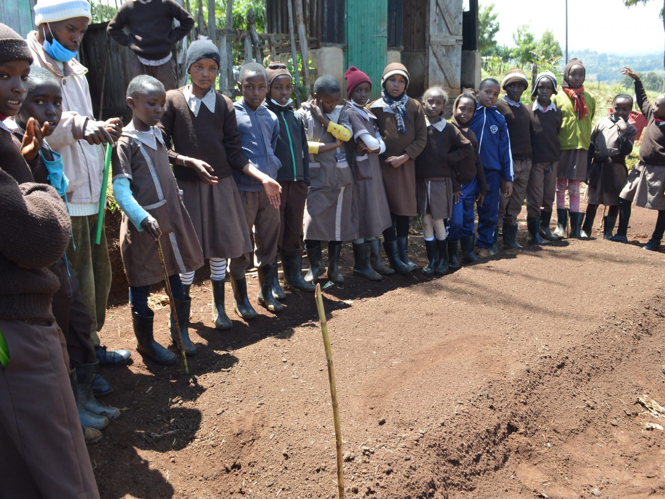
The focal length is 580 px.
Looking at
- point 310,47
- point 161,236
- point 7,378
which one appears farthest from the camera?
point 310,47

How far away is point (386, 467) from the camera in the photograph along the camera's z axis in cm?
258

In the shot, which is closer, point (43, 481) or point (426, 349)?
point (43, 481)

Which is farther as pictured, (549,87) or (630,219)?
(630,219)

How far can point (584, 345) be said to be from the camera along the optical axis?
153 inches

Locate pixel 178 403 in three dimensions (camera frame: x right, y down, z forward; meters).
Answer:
(-0.83, 0.83, 3.15)

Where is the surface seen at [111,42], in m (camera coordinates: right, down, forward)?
(-3.24, -3.03, 8.57)

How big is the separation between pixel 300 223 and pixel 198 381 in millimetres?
1860

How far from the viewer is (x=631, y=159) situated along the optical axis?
1047 cm

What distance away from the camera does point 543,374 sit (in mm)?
3510

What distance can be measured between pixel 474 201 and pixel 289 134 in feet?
7.83

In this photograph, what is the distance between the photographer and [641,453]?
10.6 ft

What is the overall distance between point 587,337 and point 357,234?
2150mm

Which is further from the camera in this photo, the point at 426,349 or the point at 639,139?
the point at 639,139

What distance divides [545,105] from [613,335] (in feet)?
10.3

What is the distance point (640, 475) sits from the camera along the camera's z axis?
304 centimetres

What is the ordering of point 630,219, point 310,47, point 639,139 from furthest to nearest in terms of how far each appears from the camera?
point 639,139, point 310,47, point 630,219

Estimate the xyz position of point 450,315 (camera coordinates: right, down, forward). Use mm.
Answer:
(834, 468, 4074)

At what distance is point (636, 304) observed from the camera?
4593 mm

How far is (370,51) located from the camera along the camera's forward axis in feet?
34.7

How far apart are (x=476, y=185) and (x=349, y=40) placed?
5.49 metres

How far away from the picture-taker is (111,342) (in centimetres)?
420

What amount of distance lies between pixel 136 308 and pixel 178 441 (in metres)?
1.02
